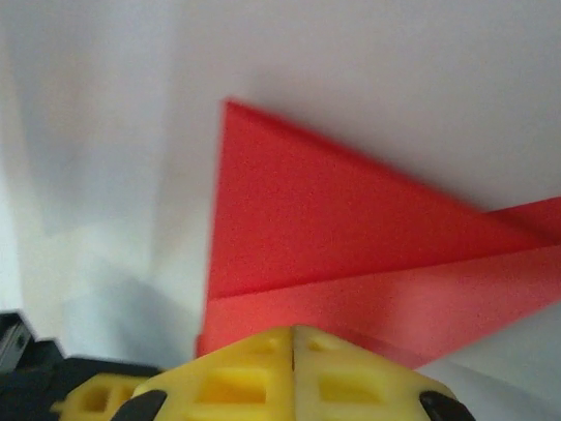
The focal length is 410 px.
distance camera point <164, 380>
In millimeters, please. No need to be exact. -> 69 mm
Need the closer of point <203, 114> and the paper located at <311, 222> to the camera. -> the paper located at <311, 222>
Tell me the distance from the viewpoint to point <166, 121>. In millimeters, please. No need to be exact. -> 145 mm
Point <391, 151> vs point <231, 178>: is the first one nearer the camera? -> yes
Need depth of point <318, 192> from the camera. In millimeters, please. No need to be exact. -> 103 mm
